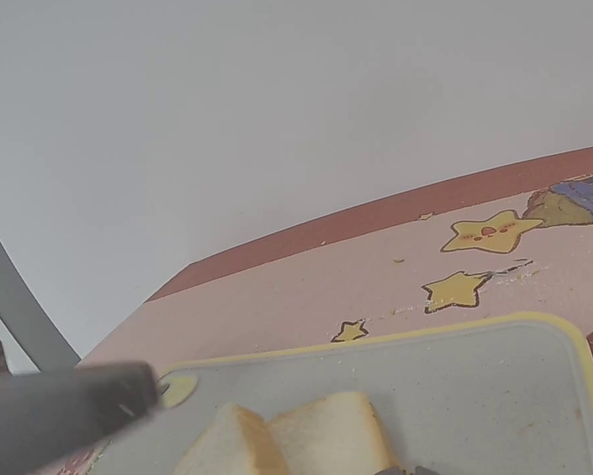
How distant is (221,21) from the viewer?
1.281 feet

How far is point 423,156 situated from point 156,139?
380 millimetres

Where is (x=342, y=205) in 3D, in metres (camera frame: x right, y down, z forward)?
(0.054, -0.039, 0.416)

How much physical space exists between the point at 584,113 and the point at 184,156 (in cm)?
48.8

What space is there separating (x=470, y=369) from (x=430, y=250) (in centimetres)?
11.9

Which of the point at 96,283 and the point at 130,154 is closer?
the point at 130,154

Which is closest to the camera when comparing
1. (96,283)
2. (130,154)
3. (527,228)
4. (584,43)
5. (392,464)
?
(392,464)

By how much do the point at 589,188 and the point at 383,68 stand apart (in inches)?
8.96

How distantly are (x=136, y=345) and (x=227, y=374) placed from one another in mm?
202

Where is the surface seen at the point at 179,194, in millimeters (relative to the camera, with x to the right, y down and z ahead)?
(-177, -66, 537)

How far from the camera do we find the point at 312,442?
9.5 cm

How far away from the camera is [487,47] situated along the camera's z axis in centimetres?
27.2

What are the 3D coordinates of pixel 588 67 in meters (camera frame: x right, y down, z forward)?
(0.247, -0.174, 0.228)

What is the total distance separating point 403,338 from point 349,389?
1.30 inches

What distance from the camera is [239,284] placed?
344 millimetres

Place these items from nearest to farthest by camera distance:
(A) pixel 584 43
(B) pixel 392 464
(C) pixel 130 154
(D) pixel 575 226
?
(B) pixel 392 464 < (D) pixel 575 226 < (A) pixel 584 43 < (C) pixel 130 154

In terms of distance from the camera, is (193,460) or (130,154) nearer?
(193,460)

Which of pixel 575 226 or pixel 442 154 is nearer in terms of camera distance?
pixel 575 226

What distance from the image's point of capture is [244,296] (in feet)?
0.997

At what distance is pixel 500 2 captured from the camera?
24.9cm

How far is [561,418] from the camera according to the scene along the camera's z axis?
2.57 inches

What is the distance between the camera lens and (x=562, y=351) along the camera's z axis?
0.084 metres

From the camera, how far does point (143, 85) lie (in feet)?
1.589
